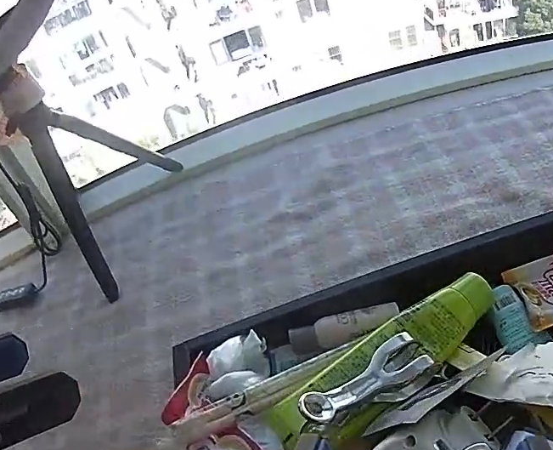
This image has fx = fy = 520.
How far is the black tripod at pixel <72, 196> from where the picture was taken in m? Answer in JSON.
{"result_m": 0.437}
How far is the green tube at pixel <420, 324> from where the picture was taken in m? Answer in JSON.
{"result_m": 0.287}
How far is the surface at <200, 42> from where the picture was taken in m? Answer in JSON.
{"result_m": 0.514}
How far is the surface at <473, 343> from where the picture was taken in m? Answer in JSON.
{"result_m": 0.299}
